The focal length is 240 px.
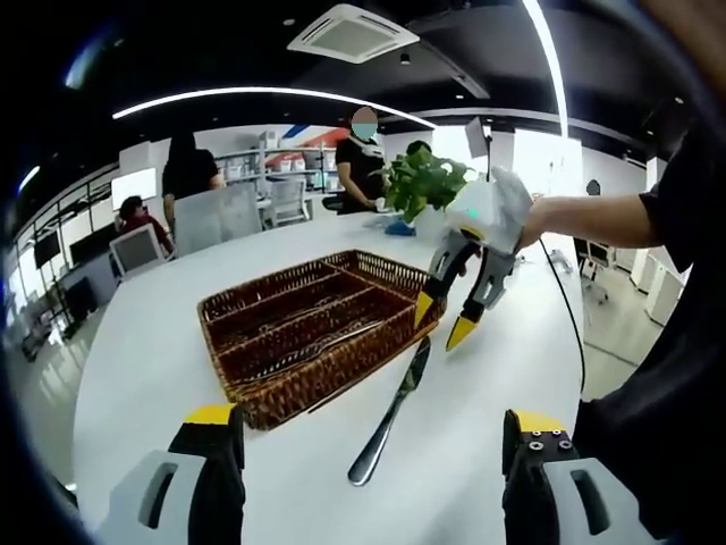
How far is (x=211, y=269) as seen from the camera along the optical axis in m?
0.592

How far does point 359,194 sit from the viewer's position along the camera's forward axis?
4.415ft

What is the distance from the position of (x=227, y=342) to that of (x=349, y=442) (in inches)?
8.81

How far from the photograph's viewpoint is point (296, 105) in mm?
3331

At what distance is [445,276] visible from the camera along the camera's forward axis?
26.9 centimetres

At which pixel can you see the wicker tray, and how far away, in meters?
(297, 341), 0.294 meters

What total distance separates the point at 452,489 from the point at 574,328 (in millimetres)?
375

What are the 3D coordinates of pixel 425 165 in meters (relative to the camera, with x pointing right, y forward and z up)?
(0.165, 0.695, 0.418)

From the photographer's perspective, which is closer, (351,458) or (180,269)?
(351,458)

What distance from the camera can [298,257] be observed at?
0.653 metres

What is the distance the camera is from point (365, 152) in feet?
4.246

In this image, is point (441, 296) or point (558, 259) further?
point (558, 259)

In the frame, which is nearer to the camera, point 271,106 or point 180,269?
point 180,269

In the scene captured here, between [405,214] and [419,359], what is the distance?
0.577m

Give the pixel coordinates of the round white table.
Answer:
(136,375)

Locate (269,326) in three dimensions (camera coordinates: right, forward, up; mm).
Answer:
(-165, 344, -52)

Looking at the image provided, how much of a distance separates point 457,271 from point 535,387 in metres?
0.181

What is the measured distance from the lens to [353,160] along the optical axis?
130.5cm

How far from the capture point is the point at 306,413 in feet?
0.716
